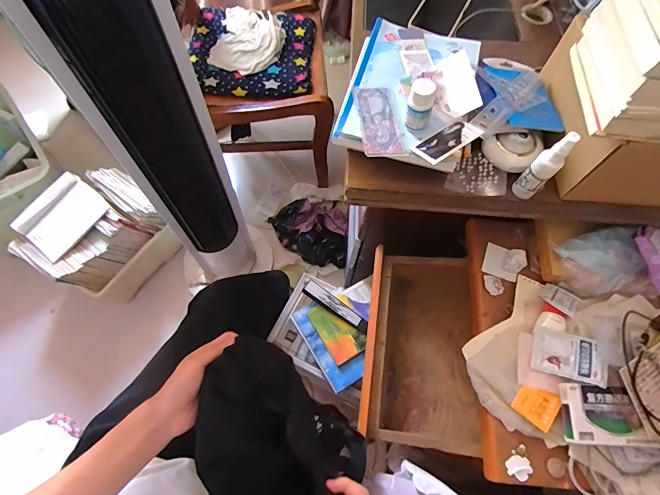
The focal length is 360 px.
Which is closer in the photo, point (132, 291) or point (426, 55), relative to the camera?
point (426, 55)

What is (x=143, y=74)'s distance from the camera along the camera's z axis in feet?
1.98

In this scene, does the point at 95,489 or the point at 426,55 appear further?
the point at 426,55

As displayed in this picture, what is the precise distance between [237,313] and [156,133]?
0.39 m

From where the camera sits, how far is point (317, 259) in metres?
1.28

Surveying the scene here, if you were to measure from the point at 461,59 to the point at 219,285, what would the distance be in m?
0.57

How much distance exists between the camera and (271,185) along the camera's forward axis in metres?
1.40

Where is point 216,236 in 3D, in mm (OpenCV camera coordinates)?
(-313, -29, 1006)

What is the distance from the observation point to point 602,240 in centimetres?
59.4

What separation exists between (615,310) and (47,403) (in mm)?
1568

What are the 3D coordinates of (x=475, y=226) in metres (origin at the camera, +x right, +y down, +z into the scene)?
(0.275, -0.040, 0.686)

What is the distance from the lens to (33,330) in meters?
1.21

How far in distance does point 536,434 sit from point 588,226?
13.49 inches

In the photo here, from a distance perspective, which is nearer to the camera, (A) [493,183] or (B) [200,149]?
(A) [493,183]

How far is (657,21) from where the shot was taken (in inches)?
13.10

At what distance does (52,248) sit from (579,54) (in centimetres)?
123.7

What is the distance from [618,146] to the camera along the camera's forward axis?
42.7 cm

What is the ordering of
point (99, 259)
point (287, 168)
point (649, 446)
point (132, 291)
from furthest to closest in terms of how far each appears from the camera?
1. point (287, 168)
2. point (132, 291)
3. point (99, 259)
4. point (649, 446)

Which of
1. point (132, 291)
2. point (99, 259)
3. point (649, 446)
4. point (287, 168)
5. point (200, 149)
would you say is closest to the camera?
point (649, 446)

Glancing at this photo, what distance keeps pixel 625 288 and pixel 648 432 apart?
21.7cm

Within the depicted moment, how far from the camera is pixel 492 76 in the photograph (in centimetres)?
55.5

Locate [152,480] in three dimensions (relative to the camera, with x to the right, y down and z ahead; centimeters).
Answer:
(-21.8, 28.7, 44.7)

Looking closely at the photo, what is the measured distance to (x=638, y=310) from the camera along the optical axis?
57.2 centimetres
